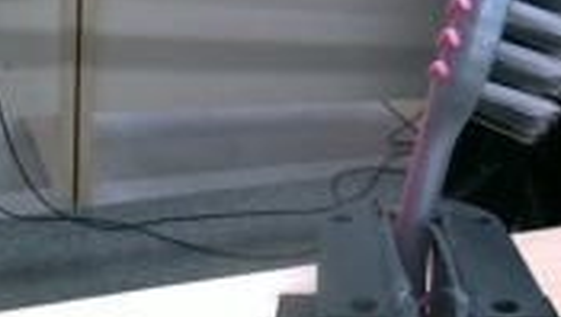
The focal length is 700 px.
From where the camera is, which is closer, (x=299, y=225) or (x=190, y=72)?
(x=190, y=72)

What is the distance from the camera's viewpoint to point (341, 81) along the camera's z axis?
1.804m

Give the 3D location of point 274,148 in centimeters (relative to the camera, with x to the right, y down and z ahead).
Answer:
(-1.3, -2.4, 199.3)

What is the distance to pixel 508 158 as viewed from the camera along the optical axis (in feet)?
5.112

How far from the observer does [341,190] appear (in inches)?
76.87

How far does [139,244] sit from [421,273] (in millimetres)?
1511

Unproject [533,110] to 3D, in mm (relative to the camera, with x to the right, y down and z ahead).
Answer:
(35, -7, 93)

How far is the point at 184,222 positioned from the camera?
1680 millimetres

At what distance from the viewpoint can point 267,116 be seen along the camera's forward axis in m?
2.045

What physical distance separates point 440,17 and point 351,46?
271mm

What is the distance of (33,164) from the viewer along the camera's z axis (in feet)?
5.204

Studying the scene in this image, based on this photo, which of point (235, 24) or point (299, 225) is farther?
point (299, 225)

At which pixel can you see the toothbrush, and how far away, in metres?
(463, 72), 0.093 metres

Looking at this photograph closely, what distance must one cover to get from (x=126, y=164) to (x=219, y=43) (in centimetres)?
42.0

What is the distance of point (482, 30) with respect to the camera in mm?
93

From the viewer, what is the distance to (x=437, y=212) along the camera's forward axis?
10.3 cm

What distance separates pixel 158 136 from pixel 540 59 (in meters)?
1.819

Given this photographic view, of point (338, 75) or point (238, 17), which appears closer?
point (238, 17)
